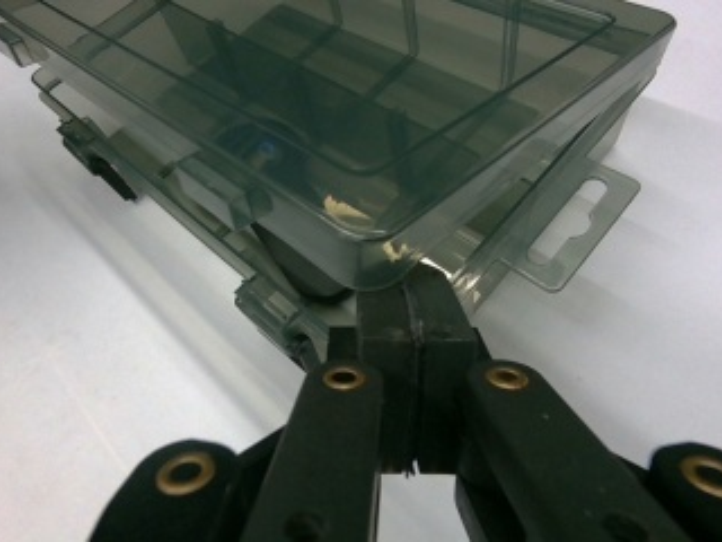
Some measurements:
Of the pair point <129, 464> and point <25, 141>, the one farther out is point <25, 141>.
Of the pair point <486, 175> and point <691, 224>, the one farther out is point <691, 224>.
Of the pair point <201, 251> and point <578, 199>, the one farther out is point <201, 251>.
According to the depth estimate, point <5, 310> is 19.3 cm from the camera.
